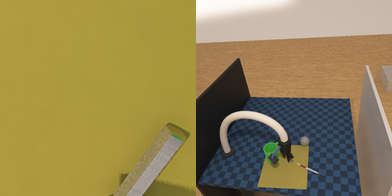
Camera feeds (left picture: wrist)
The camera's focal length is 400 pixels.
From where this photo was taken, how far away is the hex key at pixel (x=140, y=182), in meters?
Approximately 0.135m.
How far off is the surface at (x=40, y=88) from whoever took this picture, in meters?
The depth is 0.131m.
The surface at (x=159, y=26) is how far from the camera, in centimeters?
12.1cm.
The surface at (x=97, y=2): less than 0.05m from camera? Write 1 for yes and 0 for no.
0
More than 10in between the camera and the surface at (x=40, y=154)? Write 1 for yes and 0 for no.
0
